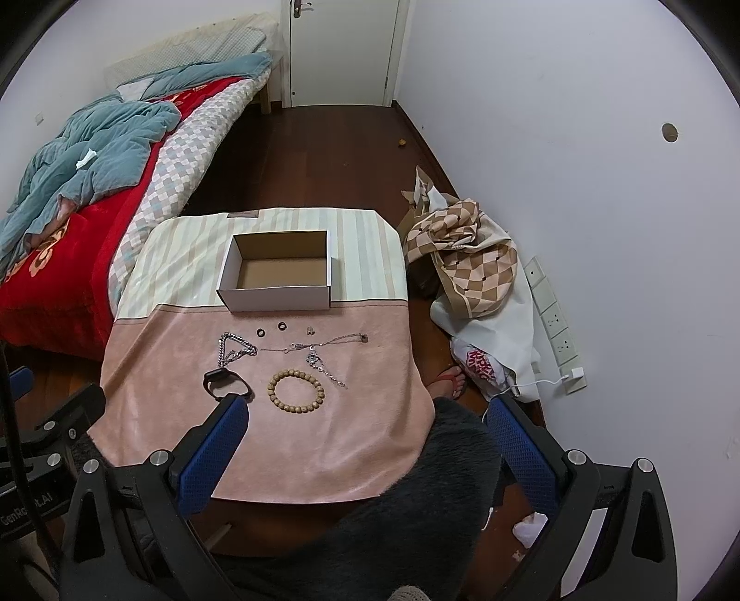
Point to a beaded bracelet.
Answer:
(296, 391)

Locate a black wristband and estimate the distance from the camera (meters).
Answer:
(228, 384), 0.400 meters

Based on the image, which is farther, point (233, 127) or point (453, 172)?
point (233, 127)

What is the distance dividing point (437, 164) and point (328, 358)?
1452mm

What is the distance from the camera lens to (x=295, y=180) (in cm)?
135.2

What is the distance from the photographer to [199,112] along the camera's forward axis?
0.84 meters

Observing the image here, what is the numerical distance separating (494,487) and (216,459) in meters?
0.35

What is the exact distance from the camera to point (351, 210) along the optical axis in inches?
23.96

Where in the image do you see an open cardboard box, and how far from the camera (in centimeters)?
(276, 297), 43.9 centimeters

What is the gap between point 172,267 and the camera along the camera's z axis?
48.4cm

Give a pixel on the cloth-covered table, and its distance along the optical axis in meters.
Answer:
[153,352], 0.399 meters

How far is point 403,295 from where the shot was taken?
51.5 centimetres

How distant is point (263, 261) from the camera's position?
517 millimetres

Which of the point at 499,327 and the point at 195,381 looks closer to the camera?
the point at 195,381

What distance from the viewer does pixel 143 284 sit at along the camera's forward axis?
45.6cm

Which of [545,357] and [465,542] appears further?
[545,357]

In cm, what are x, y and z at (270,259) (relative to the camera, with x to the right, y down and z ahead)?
(-18.8, -10.6, 52.2)

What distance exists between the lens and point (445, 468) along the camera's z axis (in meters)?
0.32

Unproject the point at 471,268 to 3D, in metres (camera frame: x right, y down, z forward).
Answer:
(0.336, -0.148, 0.883)

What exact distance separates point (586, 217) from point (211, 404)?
93.7 cm

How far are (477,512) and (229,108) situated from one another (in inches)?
61.30
